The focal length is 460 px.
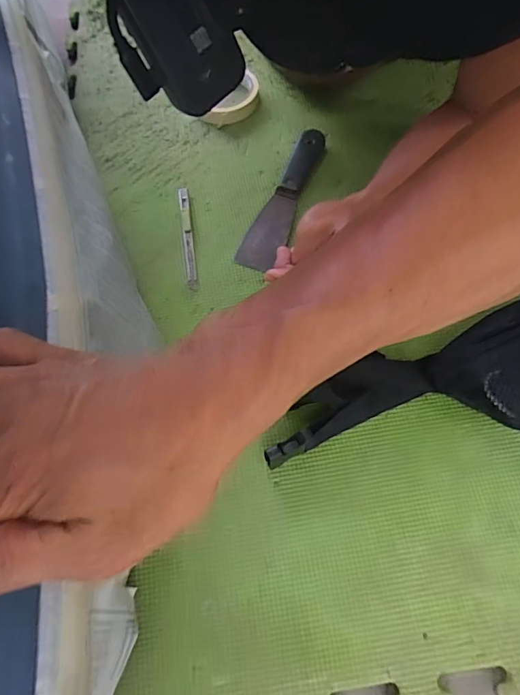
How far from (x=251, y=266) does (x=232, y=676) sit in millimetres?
366

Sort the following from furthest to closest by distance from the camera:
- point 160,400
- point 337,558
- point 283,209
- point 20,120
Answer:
point 283,209 → point 337,558 → point 20,120 → point 160,400

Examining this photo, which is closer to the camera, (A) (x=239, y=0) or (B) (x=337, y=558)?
(A) (x=239, y=0)

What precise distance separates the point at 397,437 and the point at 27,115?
0.392 metres

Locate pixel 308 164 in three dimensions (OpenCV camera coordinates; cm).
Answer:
(5.7, -21.6, 53.6)

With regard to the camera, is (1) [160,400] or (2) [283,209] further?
(2) [283,209]

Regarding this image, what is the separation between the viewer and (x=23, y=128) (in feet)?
1.069

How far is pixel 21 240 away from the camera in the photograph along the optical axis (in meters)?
0.282

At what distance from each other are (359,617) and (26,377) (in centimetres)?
30.6

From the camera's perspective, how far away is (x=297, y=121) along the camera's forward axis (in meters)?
0.579

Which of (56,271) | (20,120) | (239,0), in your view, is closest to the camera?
(239,0)

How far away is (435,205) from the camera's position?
0.197m

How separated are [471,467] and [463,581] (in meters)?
0.090

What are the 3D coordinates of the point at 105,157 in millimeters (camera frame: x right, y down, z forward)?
(-198, -244, 581)

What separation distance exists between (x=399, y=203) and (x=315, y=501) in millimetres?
258

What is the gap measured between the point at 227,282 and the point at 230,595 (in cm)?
29.3

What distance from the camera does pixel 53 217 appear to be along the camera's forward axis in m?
0.302

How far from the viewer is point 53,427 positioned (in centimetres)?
17.8

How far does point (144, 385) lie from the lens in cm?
18.5

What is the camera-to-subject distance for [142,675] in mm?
340

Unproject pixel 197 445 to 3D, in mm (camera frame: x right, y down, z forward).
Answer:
(-25, 39, 180)

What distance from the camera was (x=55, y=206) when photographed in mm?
312

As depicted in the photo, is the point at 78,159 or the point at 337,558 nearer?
the point at 337,558
